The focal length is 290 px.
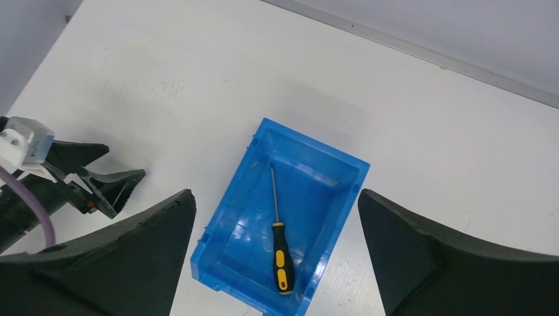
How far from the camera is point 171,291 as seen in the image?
0.381 feet

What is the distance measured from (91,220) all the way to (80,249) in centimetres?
47.8

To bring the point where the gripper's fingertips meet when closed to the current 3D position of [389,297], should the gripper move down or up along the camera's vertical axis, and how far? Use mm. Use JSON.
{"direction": "down", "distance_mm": 36}

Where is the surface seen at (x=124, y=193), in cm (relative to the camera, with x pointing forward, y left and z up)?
(41.5, 22.8, -4.8)

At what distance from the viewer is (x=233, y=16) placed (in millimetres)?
546

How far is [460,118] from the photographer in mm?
481

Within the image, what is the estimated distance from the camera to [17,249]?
467 millimetres

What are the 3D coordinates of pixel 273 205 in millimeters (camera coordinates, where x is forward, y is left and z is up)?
(459, 11, -72)

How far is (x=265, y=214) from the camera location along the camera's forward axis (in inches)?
17.98

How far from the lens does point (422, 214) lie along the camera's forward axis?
0.45 metres

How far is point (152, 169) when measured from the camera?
0.49 meters

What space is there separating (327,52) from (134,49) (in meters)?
0.37

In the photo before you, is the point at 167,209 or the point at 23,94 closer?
the point at 167,209

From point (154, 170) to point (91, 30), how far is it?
0.32m

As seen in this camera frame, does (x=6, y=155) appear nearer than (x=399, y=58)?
Yes

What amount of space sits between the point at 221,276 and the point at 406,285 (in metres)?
0.36

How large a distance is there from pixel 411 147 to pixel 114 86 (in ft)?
1.78

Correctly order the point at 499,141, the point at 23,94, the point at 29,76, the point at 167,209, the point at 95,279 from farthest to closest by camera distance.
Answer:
the point at 29,76 → the point at 23,94 → the point at 499,141 → the point at 167,209 → the point at 95,279

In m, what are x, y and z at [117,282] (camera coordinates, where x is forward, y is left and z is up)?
(0.077, 0.044, -0.033)

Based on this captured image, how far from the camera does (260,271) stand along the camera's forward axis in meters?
0.44

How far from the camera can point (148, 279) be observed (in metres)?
0.10

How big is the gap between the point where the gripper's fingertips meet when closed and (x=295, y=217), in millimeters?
315

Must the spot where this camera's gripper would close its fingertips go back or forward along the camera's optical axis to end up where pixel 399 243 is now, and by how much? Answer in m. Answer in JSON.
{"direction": "back", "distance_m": 0.048}

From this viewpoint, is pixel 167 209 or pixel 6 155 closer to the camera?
pixel 167 209

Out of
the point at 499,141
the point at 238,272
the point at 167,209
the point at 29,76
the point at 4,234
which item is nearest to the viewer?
the point at 167,209

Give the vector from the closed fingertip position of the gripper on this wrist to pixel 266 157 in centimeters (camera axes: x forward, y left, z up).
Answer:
(30.1, 2.0, 2.2)

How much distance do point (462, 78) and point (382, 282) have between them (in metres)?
0.51
